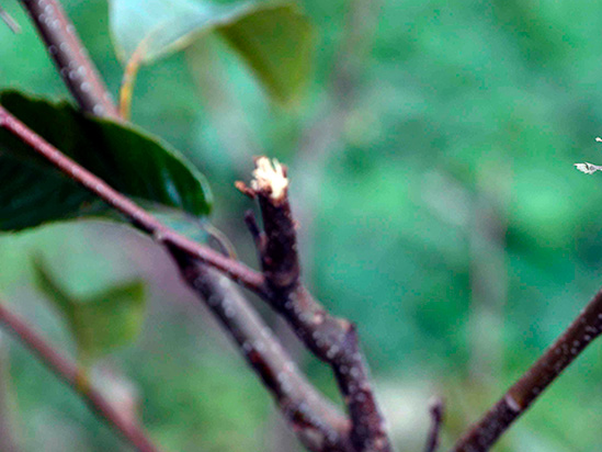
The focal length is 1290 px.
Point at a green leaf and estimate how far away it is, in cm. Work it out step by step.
Location: (195, 17)
Opposite edges: (110, 6), (311, 54)
Span in pixels = sqrt((311 - 110)**2 + (54 - 6)**2) = 207 px
Physical span ~ 8.0 cm
Depth = focal length * physical span / span in pixels = 1290 * 8.0 / 207 = 49.9 cm
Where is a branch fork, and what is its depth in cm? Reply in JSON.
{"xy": [319, 325], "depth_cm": 38.7}
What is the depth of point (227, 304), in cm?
41.3
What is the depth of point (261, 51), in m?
0.525
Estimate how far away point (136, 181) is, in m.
0.418
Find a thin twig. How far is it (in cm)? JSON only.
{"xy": [593, 311], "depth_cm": 35.2}
